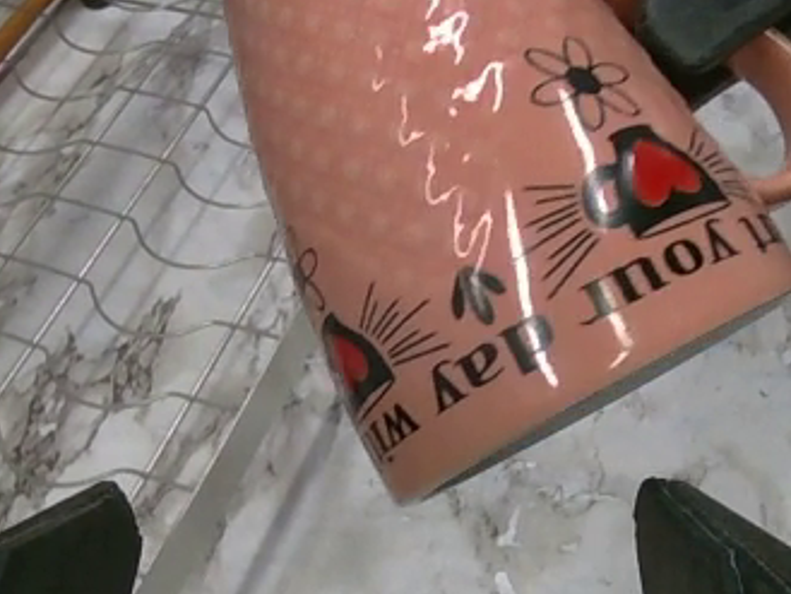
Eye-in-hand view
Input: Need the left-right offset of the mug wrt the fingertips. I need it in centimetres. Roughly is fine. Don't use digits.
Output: two centimetres to the right
